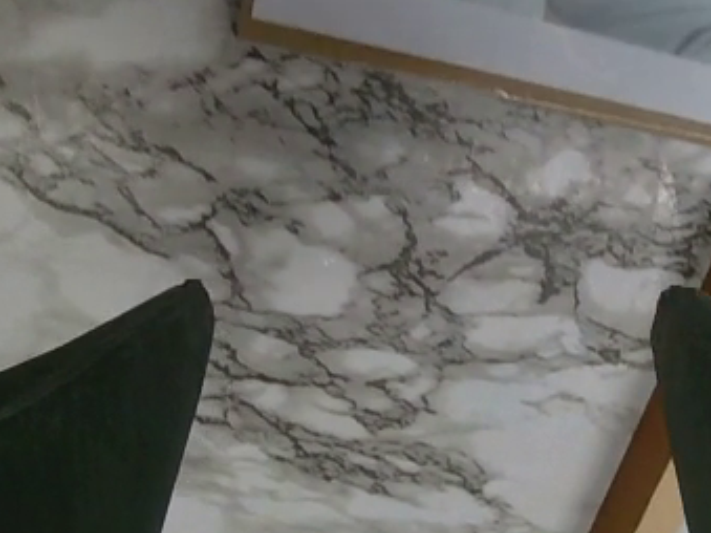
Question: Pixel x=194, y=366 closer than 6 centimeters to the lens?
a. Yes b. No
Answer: b.

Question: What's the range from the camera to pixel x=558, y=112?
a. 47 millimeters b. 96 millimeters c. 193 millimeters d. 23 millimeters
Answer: c.

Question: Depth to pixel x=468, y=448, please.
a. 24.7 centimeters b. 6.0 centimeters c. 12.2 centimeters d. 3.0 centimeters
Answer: a.

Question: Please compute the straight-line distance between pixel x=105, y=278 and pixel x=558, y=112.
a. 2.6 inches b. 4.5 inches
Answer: b.

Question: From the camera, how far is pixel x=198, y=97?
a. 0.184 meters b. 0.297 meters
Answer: a.

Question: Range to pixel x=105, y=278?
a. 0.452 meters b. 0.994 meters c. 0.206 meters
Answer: c.

